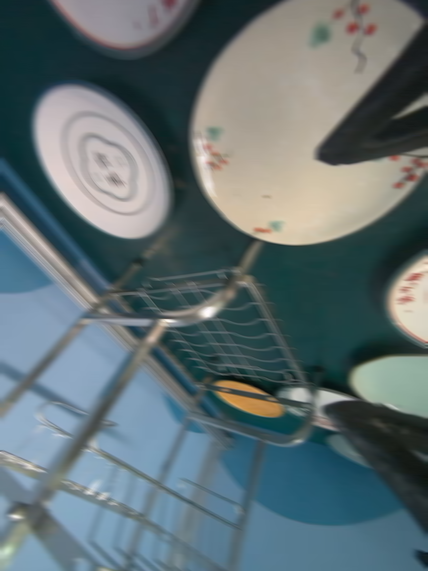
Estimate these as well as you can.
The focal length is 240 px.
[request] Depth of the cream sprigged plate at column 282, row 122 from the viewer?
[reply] about 22.3 cm
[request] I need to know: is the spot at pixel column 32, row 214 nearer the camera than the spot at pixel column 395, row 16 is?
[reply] no
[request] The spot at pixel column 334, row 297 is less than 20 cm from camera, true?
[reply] no
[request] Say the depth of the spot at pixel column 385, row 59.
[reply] about 17.8 cm
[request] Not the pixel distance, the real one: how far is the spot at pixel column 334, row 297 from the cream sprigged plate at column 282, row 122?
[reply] about 22.9 cm
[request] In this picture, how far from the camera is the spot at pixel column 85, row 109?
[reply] about 27.7 cm
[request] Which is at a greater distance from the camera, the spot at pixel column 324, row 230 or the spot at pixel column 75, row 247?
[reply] the spot at pixel column 75, row 247
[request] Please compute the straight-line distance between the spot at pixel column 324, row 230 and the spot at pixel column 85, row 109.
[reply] about 29.1 cm
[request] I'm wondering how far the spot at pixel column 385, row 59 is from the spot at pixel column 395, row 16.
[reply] about 2.0 cm
